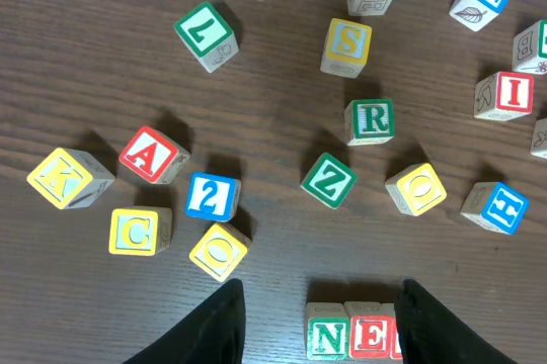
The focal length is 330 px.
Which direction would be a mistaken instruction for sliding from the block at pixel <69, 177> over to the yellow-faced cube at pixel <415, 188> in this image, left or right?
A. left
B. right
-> A.
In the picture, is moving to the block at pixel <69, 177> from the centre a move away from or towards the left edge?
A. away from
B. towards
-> B.
